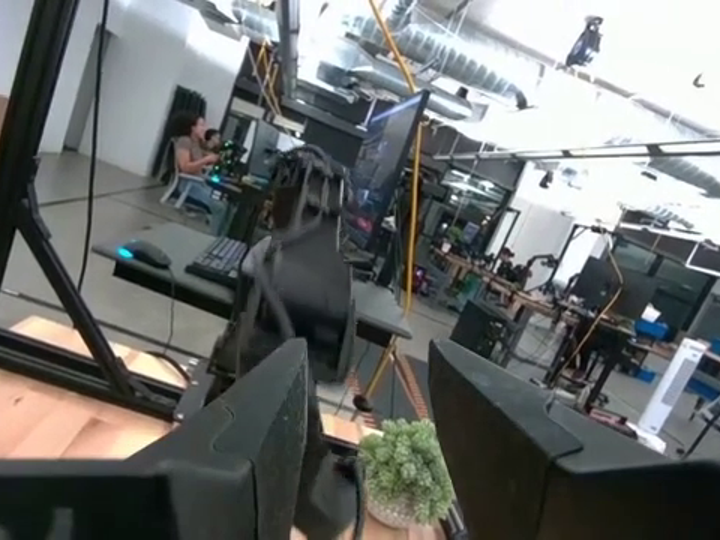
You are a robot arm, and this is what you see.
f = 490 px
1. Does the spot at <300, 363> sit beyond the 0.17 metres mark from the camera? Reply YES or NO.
NO
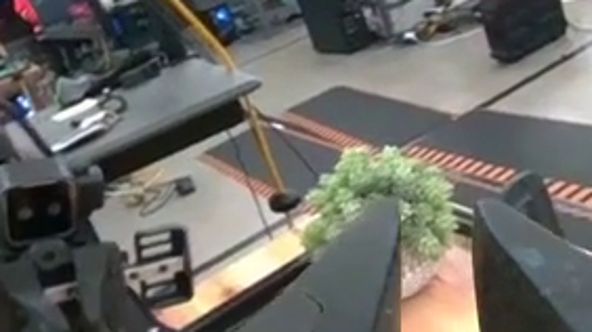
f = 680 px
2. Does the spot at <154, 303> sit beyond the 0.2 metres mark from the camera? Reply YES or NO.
YES
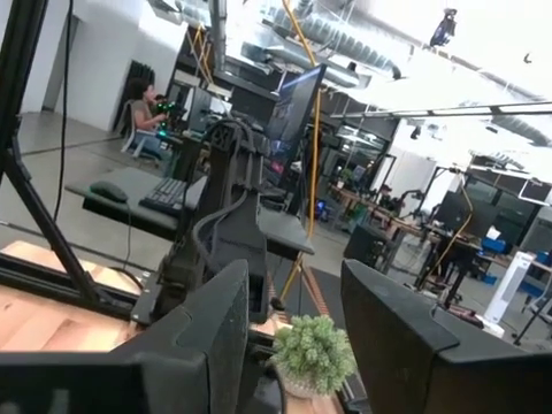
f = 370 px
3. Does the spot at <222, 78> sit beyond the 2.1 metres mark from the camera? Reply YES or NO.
YES
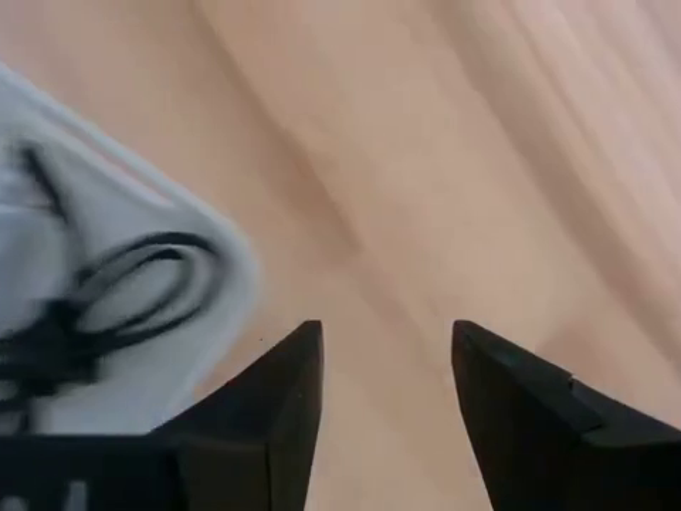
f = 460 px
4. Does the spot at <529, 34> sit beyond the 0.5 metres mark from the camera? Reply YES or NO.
NO
